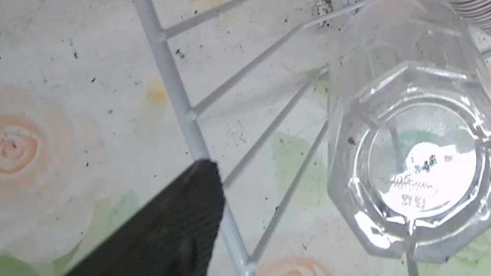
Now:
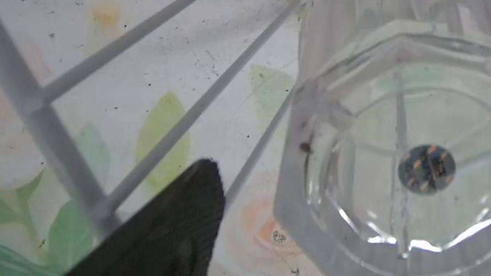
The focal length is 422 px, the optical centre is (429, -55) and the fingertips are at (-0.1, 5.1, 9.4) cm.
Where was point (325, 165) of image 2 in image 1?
[362, 156]
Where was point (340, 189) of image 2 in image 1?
[368, 177]
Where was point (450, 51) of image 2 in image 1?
[439, 77]
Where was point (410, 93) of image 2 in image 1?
[414, 106]
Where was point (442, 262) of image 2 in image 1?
[436, 233]
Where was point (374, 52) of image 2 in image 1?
[391, 77]
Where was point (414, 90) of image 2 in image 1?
[417, 103]
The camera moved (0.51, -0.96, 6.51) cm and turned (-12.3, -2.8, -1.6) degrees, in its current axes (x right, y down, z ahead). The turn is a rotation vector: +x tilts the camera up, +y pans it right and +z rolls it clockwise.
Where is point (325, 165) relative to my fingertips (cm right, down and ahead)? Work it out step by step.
Match in image 1: (362, 156)
Lens distortion: small
Without the rotation = (362, 156) rotated by (12.3, 2.8, 1.6) degrees = (383, 50)
Disparity in y = 50 - 165 = -115 px
Pixels from centre = 50 - (-55) = 105 px
Depth = (focal length * move down - pixels from centre * move ahead) / disparity = (422 * (-0.96) - 105 * 6.51) / (-115) = (-405.12 - 683.55) / (-115) = -1088.67 / (-115) = 9.5 cm
Right of the camera: about -2.3 cm
Down from the camera: about 4.6 cm
Offset = (right, down, depth) - fingertips = (-2.3, 4.6, 9.5) - (-0.1, 5.1, 9.4) = (-2.2, -0.5, 0.1) cm
Would the fingertips close on that exact spot? maybe
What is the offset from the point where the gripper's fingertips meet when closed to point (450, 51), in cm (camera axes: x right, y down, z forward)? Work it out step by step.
Match in image 1: (439, 77)
Lens distortion: small, but non-square pixels can throw off triangulation
Depth: about 8.8 cm
Right of the camera = (x - centre x) * depth / focal length = (450 - 429) * 8.8 / 422 = 0.4 cm
Down from the camera = (y - centre y) * depth / focal length = (51 - (-55)) * 8.8 / 422 = 2.2 cm
Offset = (right, down, depth) - fingertips = (0.4, 2.2, 8.8) - (-0.1, 5.1, 9.4) = (0.5, -2.9, -0.6) cm
Would the fingertips close on that exact spot? no
